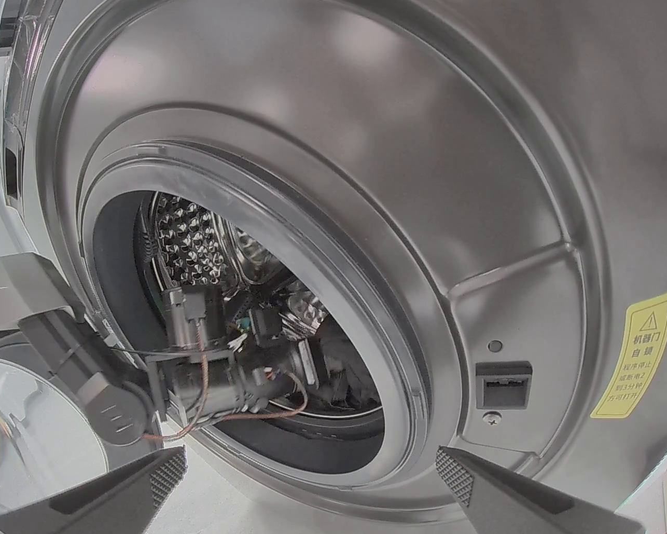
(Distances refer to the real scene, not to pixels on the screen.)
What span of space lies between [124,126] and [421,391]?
0.187 meters

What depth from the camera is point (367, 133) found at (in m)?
0.074

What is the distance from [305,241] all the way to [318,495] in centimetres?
32.6

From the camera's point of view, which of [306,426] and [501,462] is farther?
[306,426]

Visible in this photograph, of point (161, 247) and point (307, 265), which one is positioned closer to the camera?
point (307, 265)

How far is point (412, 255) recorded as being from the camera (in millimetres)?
87

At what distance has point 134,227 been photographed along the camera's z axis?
220mm

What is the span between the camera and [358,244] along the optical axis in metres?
0.091

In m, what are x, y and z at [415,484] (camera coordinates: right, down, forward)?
(0.069, 0.167, 0.166)

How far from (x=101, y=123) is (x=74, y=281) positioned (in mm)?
247

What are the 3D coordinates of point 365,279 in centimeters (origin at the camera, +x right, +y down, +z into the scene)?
(1.1, 0.4, 9.1)

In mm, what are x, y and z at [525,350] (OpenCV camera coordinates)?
(67, 26, 81)

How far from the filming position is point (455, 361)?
9.7 centimetres

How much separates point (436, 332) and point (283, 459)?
0.246 metres

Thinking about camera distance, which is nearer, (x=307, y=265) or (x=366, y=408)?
(x=307, y=265)

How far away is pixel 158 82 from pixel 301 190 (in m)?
0.079

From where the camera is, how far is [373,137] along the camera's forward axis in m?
0.074

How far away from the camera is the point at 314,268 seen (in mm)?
95

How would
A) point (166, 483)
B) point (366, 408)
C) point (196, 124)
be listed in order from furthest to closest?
point (366, 408), point (196, 124), point (166, 483)

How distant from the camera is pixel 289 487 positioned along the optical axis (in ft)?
0.893

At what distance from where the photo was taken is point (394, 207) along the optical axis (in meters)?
0.082

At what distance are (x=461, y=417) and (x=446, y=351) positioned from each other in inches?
1.69

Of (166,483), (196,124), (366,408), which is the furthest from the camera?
(366,408)
